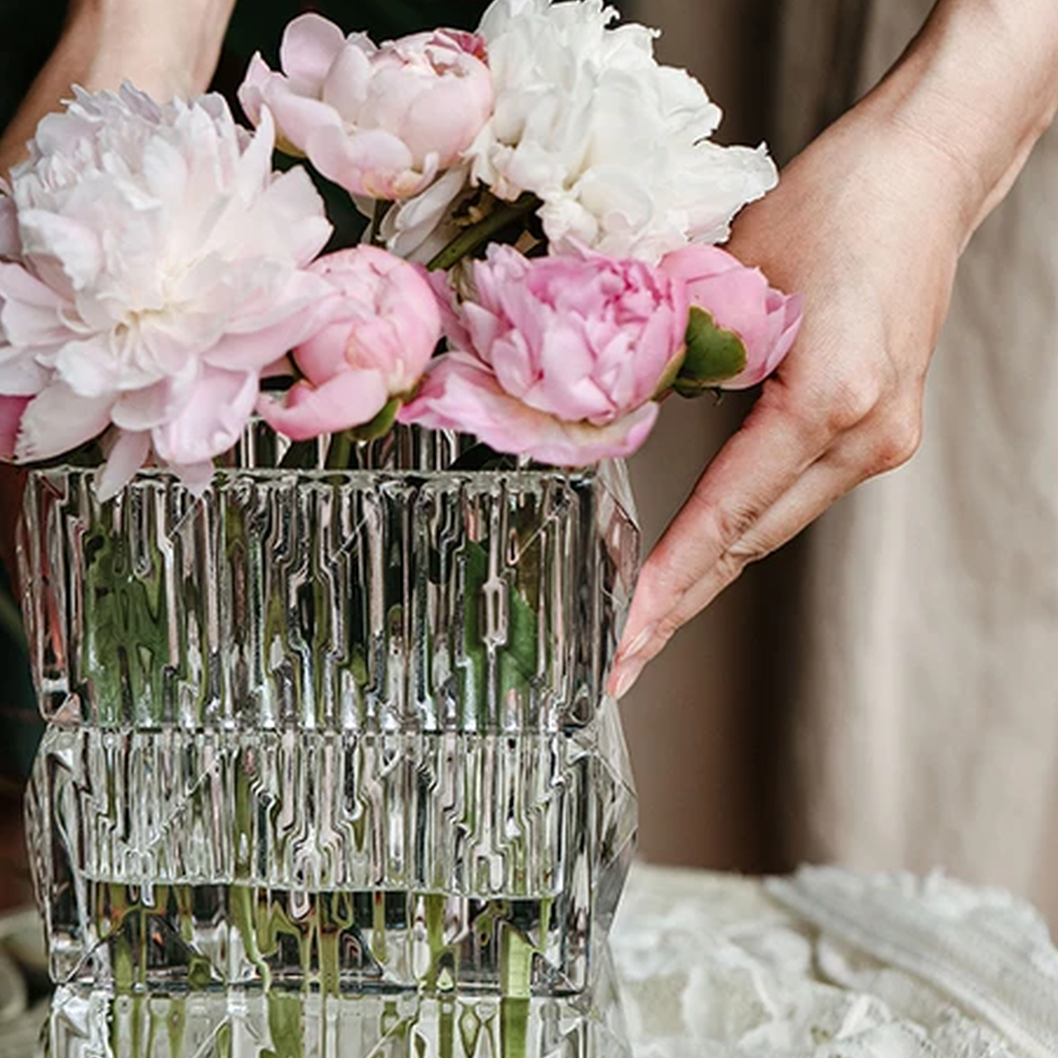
the white peony flower seen at [139, 277] physical width:
114 mm.
lens-to-white peony flower seen at [139, 277] distance:
751 mm.
